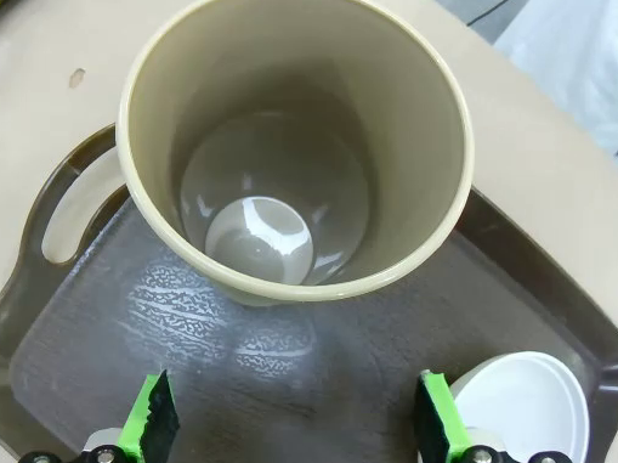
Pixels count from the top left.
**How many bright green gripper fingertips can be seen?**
Two

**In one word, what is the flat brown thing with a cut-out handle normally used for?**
Carrying

**Are the camera and the spot at pixel x=287, y=108 more than 0.1 m apart? Yes or no?**
Yes

**the spot at pixel x=361, y=316 vs the spot at pixel x=544, y=186, which is further away**
That's the spot at pixel x=544, y=186.

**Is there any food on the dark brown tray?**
No, there isn't

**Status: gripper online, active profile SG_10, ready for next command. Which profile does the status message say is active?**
SG_10

**Looking at this photo, what's the depth of the white bowl located at x=527, y=413? I need it in m.**
Depth: 0.245 m.

